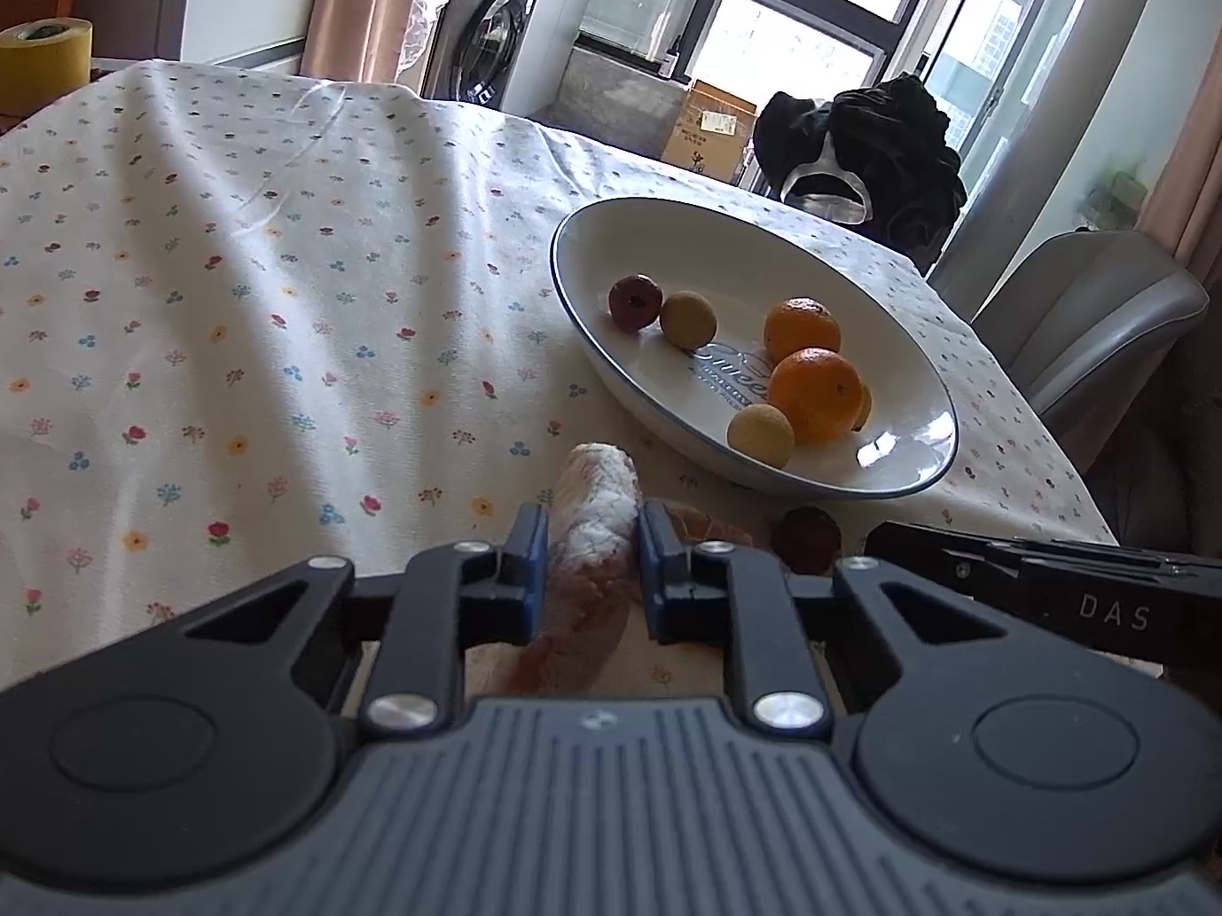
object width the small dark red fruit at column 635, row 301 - 2.5 cm
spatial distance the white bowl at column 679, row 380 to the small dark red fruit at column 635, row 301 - 4.1 cm
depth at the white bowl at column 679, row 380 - 29.2 cm
